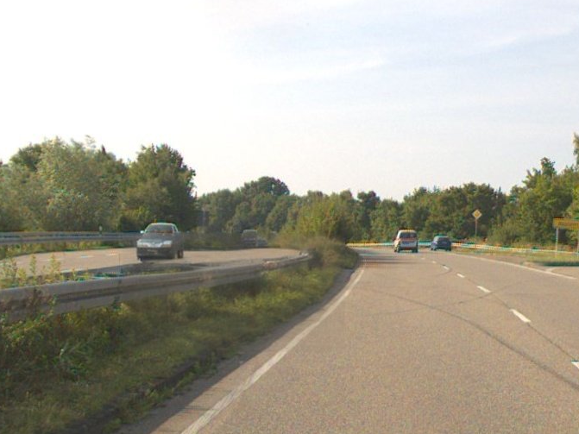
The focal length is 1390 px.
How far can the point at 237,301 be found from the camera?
90.7ft

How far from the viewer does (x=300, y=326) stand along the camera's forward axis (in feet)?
74.9

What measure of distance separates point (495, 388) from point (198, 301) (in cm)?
1332

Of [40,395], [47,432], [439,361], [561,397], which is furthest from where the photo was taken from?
[439,361]

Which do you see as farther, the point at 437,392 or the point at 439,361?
the point at 439,361

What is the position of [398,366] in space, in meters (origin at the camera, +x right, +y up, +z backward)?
(1.26, -1.65, -16.12)

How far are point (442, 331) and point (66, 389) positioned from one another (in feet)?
34.1

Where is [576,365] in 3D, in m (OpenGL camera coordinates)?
(3.34, -1.66, -16.00)

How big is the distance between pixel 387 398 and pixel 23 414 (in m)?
3.96

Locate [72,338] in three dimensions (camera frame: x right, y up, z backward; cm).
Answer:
(-213, -116, -1424)

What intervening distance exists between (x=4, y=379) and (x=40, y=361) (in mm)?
814

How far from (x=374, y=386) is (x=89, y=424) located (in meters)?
4.13

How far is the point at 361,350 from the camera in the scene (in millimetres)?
17988

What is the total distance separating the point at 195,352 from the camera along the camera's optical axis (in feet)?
51.7

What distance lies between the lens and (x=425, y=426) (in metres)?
11.0

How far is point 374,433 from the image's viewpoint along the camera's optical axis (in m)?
10.7

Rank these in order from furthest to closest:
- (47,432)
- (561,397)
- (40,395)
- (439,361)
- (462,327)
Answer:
(462,327) → (439,361) → (561,397) → (40,395) → (47,432)

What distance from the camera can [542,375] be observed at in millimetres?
14859

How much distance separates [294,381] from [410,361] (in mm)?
2542

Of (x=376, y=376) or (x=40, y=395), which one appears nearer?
(x=40, y=395)

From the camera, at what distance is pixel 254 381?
14384mm

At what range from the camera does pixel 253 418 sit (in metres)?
11.6

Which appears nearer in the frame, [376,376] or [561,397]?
[561,397]
